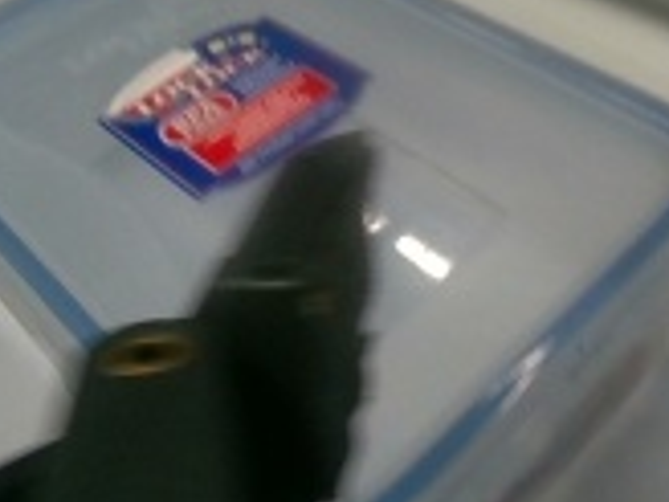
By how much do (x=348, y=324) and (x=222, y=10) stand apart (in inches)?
6.64

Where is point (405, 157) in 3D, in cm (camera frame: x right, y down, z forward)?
(1.5, -2.0, 18.7)

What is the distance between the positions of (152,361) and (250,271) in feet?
0.037

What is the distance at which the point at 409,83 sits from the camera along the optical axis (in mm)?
203

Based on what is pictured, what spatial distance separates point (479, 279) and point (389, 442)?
0.117 feet

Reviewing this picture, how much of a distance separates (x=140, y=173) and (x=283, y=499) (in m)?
0.127

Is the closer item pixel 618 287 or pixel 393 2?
pixel 618 287

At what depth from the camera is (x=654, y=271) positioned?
161 mm

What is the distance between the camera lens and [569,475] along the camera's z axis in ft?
0.678

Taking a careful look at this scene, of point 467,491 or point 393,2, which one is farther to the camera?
point 393,2

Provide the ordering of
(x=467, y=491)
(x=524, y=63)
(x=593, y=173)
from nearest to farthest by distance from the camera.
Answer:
(x=467, y=491) → (x=593, y=173) → (x=524, y=63)

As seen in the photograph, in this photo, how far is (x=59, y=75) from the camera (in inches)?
8.99

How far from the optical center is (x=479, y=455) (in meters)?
0.147

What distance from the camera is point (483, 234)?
17.0 cm

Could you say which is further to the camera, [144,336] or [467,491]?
[467,491]

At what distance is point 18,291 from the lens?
7.35 inches

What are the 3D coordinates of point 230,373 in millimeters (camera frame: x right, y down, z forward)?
(-8, 10, 76)

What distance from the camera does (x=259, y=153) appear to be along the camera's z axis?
19.3 centimetres

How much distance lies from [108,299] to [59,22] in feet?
0.341

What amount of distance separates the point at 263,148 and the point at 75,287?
4.7cm

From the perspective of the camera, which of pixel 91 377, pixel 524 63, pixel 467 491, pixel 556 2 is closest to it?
pixel 91 377

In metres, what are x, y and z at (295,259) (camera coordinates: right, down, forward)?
(-0.003, 0.001, 0.080)

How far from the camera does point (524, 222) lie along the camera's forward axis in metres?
0.170
